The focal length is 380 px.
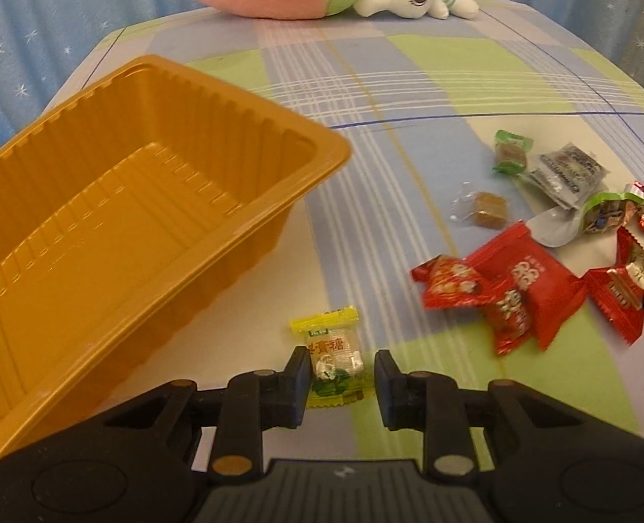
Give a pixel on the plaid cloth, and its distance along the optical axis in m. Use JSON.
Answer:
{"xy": [455, 82], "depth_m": 0.322}

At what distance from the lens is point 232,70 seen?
1.123ft

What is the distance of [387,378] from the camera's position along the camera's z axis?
0.350 ft

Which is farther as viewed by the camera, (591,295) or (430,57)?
(430,57)

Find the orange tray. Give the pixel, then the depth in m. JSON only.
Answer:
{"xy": [323, 148], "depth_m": 0.166}

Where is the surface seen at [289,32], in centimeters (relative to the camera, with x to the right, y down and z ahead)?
(-4.3, -27.9, 40.1)

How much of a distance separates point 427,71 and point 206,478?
1.241ft

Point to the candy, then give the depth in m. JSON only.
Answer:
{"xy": [329, 358], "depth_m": 0.156}

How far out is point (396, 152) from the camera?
259 mm

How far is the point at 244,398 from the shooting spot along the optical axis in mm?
87

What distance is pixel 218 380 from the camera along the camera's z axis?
6.69 inches

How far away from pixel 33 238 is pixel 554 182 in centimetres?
37.0

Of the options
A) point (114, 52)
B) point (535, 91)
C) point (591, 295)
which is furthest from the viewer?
point (114, 52)

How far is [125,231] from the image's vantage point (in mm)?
225

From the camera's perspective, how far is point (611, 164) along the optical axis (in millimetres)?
258

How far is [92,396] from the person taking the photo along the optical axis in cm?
14.5

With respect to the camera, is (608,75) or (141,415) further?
(608,75)

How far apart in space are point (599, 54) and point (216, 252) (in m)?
0.647

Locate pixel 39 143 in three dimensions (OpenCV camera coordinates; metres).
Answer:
(-0.205, -0.085, 0.207)

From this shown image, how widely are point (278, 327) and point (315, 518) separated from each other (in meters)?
0.139
